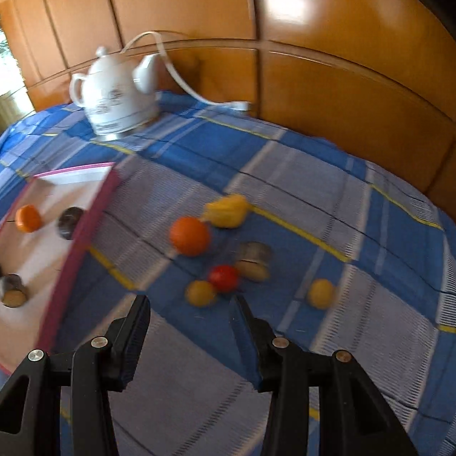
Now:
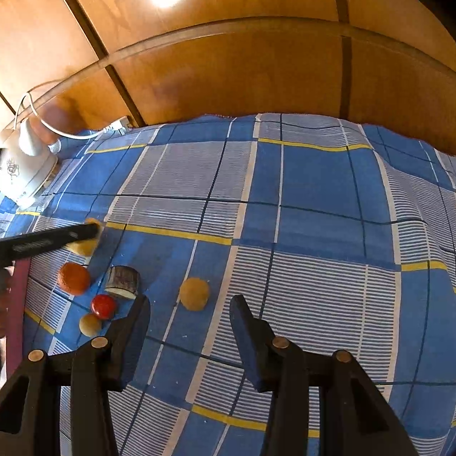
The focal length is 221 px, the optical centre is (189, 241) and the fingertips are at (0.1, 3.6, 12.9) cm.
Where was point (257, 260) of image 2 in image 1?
[365, 283]
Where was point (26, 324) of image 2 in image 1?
[86, 265]
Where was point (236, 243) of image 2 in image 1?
[353, 263]
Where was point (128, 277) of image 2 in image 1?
[268, 258]
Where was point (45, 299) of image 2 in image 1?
[126, 245]
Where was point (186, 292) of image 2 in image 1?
[317, 291]
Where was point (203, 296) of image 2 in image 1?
[328, 298]
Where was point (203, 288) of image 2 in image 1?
[330, 292]
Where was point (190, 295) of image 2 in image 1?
[320, 294]
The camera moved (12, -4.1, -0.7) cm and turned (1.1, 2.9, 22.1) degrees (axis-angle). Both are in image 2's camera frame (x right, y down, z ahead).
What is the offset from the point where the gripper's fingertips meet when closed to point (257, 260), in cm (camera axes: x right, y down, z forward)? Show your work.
In image 1: (365, 283)
Lens distortion: too large to triangulate
Depth: about 19.4 cm
Right of the camera: about 6.2 cm
Down from the camera: about 1.7 cm
Offset = (right, down, depth) - fingertips = (6.2, 1.7, 19.4) - (0.1, 3.6, 12.9) = (6.1, -1.9, 6.5) cm
Between the fingers? no
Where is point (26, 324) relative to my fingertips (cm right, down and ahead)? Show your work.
In image 1: (86, 265)
Lens distortion: too large to triangulate
Depth: about 23.4 cm
Right of the camera: about -23.1 cm
Down from the camera: about 11.8 cm
Offset = (right, down, depth) - fingertips = (-23.1, 11.8, 23.4) - (0.1, 3.6, 12.9) = (-23.2, 8.2, 10.5) cm
Between the fingers? no
